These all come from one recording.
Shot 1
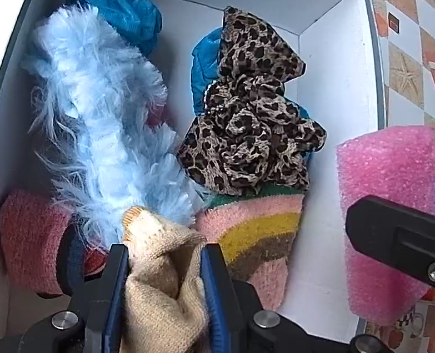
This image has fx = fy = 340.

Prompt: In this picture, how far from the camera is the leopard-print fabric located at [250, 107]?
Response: 18.9 cm, roughly.

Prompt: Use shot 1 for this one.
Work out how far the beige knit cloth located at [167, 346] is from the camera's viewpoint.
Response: The beige knit cloth located at [167, 346] sits about 8.0 cm away.

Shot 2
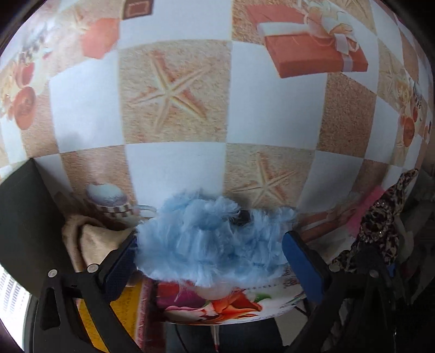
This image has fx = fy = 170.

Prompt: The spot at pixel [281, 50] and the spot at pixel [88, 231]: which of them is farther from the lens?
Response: Farther: the spot at pixel [88, 231]

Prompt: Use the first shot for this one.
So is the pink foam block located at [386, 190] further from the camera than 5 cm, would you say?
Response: Yes.

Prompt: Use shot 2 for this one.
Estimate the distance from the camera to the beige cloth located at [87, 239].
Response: It's about 9.8 cm away.

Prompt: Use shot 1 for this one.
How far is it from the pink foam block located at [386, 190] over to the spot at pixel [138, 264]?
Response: Approximately 8.4 cm.

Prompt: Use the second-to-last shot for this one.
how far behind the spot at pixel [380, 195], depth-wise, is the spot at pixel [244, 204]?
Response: It's 10.4 cm deeper.

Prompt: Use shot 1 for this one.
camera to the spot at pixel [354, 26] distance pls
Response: Roughly 21.4 cm.

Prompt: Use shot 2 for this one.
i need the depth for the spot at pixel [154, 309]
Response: Roughly 11.1 cm.

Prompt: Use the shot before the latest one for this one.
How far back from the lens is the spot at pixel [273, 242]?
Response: Depth: 20.5 cm.

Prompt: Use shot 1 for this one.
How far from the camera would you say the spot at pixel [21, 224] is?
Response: Close to 15.2 cm.

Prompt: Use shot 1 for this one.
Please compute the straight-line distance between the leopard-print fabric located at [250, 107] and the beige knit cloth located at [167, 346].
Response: Just about 14.0 cm.

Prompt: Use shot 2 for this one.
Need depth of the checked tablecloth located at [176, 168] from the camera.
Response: About 10.6 cm.

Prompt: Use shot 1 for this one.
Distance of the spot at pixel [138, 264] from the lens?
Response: That's 10.5 cm.

